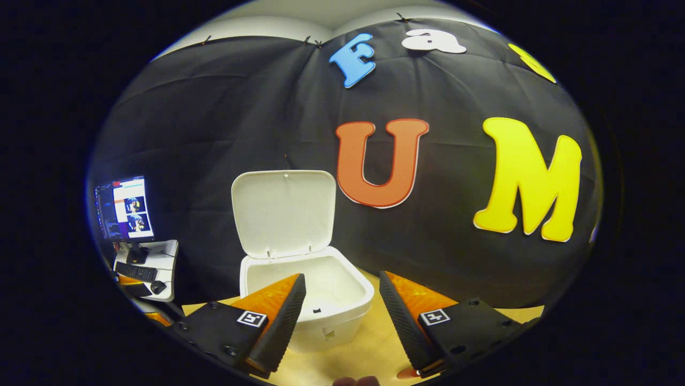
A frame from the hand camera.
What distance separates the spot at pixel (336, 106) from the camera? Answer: 540 mm.
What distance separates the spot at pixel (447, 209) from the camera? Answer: 356 mm.
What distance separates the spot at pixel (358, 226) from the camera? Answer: 536 mm.
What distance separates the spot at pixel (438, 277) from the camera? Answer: 384 mm.
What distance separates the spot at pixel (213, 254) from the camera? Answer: 731 mm.
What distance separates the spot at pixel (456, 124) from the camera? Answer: 310 mm.
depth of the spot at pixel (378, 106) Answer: 428 mm.
